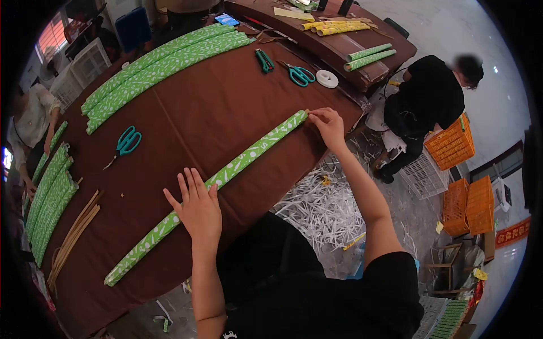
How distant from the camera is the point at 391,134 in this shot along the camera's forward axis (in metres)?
0.972

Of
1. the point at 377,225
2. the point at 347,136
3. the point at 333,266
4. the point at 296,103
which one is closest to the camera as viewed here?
the point at 377,225

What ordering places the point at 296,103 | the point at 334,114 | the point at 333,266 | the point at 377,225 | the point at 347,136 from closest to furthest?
the point at 377,225 < the point at 334,114 < the point at 296,103 < the point at 333,266 < the point at 347,136

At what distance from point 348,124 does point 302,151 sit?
219mm

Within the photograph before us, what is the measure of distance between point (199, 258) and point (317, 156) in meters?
0.366

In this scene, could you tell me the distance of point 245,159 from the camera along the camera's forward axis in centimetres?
36.5

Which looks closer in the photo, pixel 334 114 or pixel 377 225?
pixel 377 225

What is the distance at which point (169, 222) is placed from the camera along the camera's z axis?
299 mm

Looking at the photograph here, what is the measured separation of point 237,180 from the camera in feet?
1.208

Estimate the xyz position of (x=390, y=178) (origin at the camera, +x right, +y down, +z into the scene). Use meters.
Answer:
(1.093, 0.073, 1.318)

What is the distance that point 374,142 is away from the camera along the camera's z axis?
1451 mm

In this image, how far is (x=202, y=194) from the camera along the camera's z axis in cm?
31.3

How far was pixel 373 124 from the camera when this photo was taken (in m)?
1.030

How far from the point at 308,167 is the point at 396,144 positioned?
1011mm

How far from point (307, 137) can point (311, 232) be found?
0.843 m

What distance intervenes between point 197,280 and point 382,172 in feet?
5.161

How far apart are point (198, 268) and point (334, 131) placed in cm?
42.4

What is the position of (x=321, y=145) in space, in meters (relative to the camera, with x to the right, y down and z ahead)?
(0.134, -0.066, 0.450)

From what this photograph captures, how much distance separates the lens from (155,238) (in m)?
0.281

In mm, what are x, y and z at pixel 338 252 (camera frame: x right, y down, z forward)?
(484, 591, 1084)

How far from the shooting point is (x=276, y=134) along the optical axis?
39.9cm

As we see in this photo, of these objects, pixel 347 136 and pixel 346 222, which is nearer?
pixel 346 222
